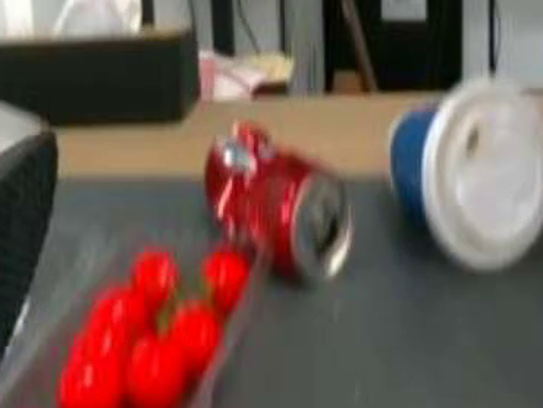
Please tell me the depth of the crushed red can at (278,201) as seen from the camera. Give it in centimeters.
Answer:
45.1 cm.
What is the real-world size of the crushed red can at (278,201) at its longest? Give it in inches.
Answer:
4.9 in.
